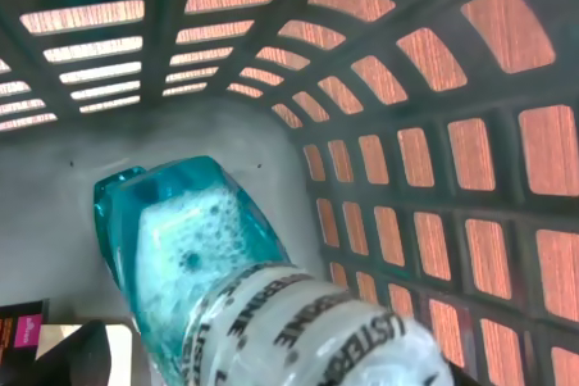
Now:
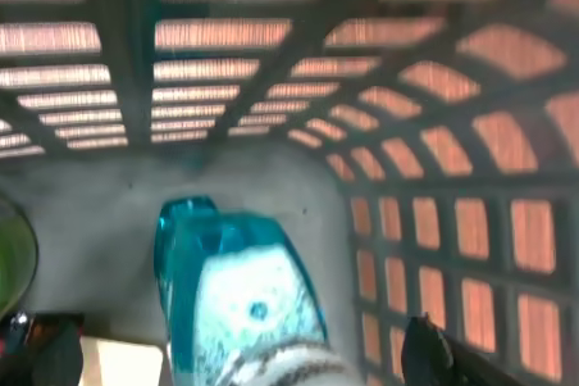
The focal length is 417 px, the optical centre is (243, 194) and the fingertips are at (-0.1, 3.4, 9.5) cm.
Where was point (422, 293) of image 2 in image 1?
[379, 233]
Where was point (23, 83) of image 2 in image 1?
out of view
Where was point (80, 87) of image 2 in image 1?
out of view
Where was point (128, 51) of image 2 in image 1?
out of view
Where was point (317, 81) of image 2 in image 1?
[226, 20]
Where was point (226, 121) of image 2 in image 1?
[149, 79]
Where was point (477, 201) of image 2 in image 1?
[416, 131]
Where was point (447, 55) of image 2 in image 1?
out of view
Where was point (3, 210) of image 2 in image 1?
out of view
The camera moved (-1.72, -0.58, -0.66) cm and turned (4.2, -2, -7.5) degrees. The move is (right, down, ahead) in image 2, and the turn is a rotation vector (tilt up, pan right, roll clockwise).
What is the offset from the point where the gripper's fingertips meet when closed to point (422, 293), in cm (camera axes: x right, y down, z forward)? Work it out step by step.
In image 1: (379, 233)
Lens distortion: small
Without the rotation = (379, 233) rotated by (-4.2, 2, 7.5) degrees = (388, 284)
Shift in x = 388 - 422 = -34 px
Pixels from centre = 388 - 243 = 145 px
Depth = (focal length * move right - pixels from centre * move ahead) / shift = (417 * (-1.72) - 145 * (-0.66)) / (-34) = (-717.24 - (-95.7)) / (-34) = -621.54 / (-34) = 18.3 cm
Right of the camera = (x - centre x) * depth / focal length = (422 - 243) * 18.3 / 417 = 7.9 cm
Down from the camera = (y - centre y) * depth / focal length = (293 - 194) * 18.3 / 417 = 4.3 cm
Offset = (right, down, depth) - fingertips = (7.9, 4.3, 18.3) - (-0.1, 3.4, 9.5) = (8.0, 0.9, 8.8) cm
Between the fingers? no
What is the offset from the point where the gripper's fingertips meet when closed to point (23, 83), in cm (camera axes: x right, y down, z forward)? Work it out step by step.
In image 1: out of view, so can't triangulate
Estimated depth ≈ 9.7 cm
Right of the camera = (x - centre x) * depth / focal length = (23 - 243) * 9.7 / 417 = -5.1 cm
Down from the camera = (y - centre y) * depth / focal length = (83 - 194) * 9.7 / 417 = -2.6 cm
Offset = (right, down, depth) - fingertips = (-5.1, -2.6, 9.7) - (-0.1, 3.4, 9.5) = (-5.0, -6.0, 0.2) cm
Between the fingers? no
